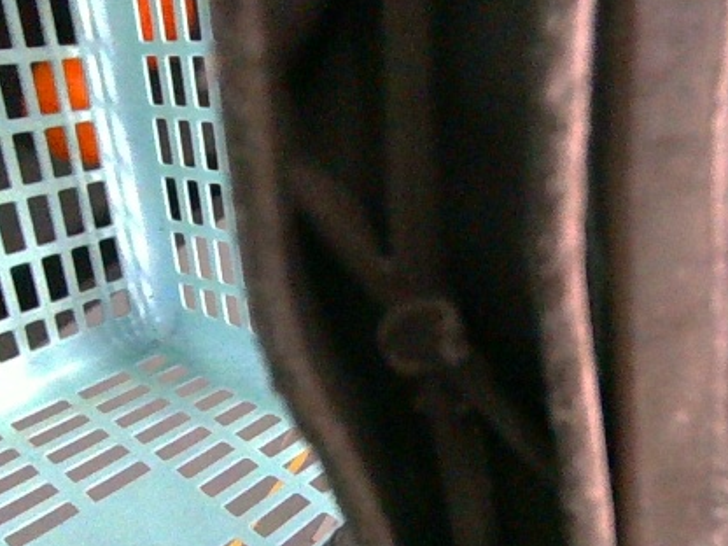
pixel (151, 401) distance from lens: 33.0 centimetres
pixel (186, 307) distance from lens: 36.0 centimetres
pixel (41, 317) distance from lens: 33.4 centimetres
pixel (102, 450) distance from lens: 30.1 centimetres
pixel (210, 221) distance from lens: 33.6 centimetres
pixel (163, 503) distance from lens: 27.0 centimetres
